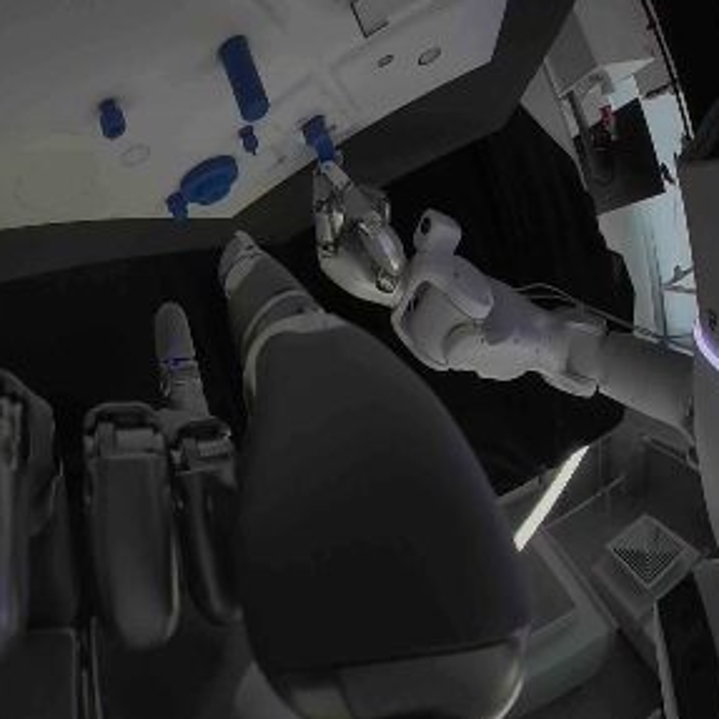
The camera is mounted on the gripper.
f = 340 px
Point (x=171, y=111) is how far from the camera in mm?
The camera is separated from point (x=171, y=111) by 166 millimetres.
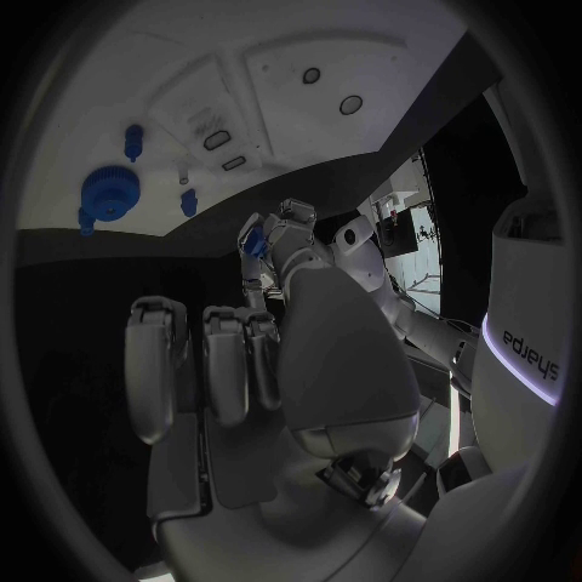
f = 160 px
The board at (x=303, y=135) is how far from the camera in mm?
The camera is separated from the board at (x=303, y=135) by 141 millimetres.
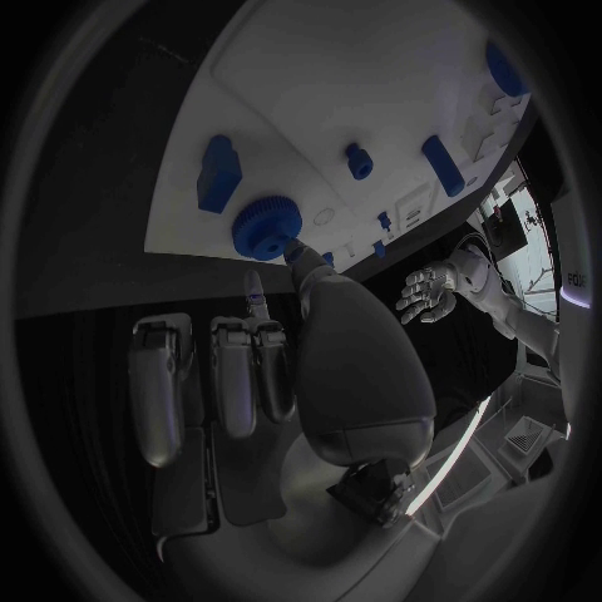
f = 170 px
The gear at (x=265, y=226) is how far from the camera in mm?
The camera is separated from the gear at (x=265, y=226) by 121 millimetres.
